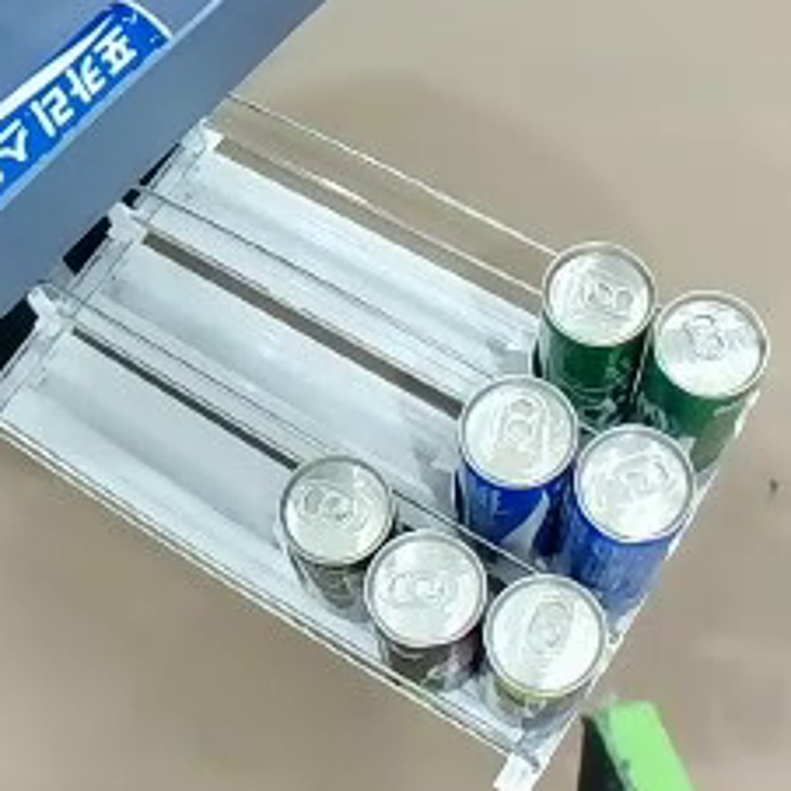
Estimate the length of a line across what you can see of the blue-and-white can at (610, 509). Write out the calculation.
Physical span ≈ 4.9 cm
Endpoints: (571, 490), (675, 542)
Apparent span = √((675 − 571)² + (542 − 490)²) = 116 px
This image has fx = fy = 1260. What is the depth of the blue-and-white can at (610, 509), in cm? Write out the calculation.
Depth = focal length × physical span ÷ apparent span = 1260 × 4.9 ÷ 116 = 53.2 cm
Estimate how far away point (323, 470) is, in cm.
55.5
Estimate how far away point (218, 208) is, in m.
0.76
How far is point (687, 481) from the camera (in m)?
0.51
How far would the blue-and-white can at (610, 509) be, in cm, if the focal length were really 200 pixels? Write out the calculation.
Depth = focal length × physical span ÷ apparent span = 200 × 4.9 ÷ 116 = 8.4 cm
